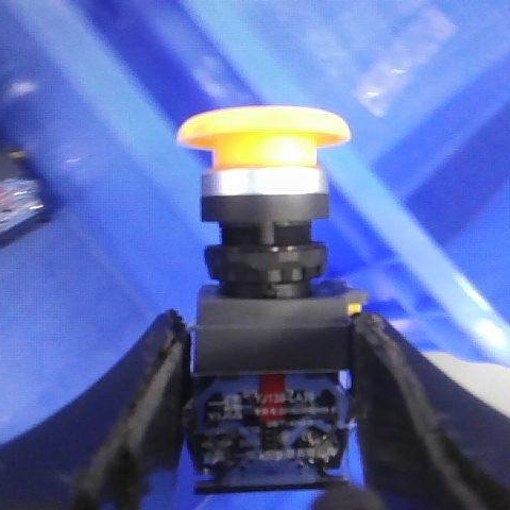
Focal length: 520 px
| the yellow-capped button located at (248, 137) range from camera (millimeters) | 104 |
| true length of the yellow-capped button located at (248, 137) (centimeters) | 3.6 |
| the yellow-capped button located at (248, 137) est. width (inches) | 0.5 |
